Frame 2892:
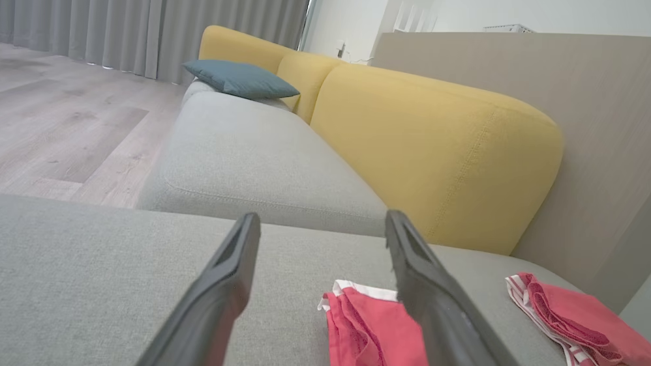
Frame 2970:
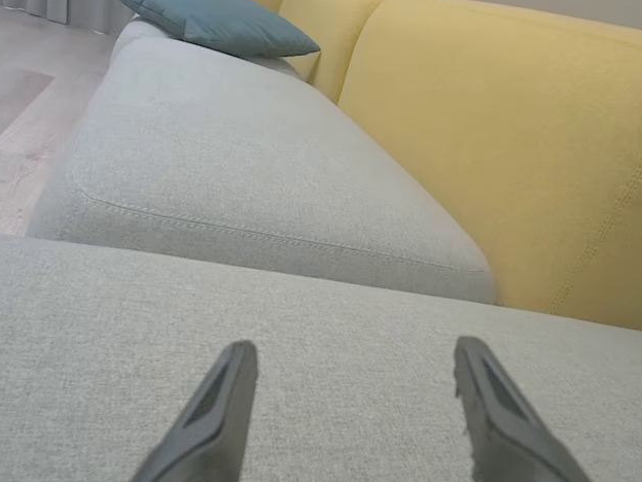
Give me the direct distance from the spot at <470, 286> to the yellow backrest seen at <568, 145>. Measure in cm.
Looks like 23 cm.
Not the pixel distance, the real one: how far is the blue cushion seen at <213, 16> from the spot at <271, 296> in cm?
Just about 139 cm.
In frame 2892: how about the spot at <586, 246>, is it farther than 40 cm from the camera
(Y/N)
Y.
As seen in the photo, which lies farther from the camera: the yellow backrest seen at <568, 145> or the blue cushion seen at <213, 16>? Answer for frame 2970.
It would be the blue cushion.
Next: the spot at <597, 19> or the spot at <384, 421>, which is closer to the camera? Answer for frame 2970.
The spot at <384, 421> sits closer.
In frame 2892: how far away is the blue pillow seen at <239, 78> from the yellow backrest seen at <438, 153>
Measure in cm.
Best guess: 122 cm.
